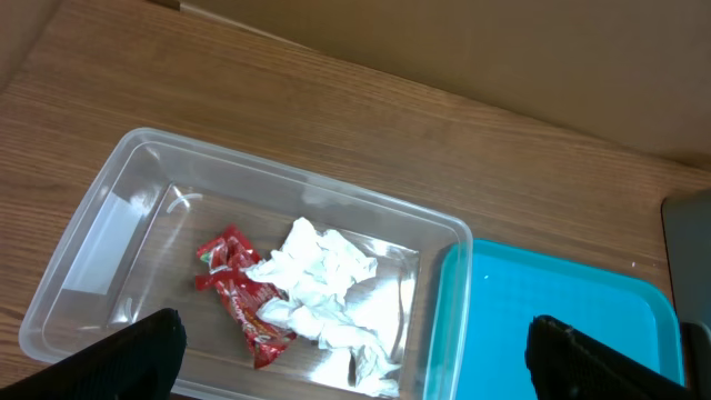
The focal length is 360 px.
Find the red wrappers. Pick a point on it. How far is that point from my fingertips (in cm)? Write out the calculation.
Where the fingertips would meet: at (353, 329), depth ≈ 9.5 cm
Red wrappers: at (240, 295), depth ≈ 33.6 cm
Ahead = object depth - fingertip depth = 33.6 - 9.5 = 24.1 cm
Right of the fingertips ≈ -10.8 cm
Down from the fingertips ≈ 5.4 cm
Total distance = √(ahead² + right² + down²) = √(24.1² + (-10.8)² + 5.4²) = 27.0 cm
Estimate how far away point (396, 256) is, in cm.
41.0
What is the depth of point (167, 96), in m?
0.427
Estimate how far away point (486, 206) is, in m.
0.458
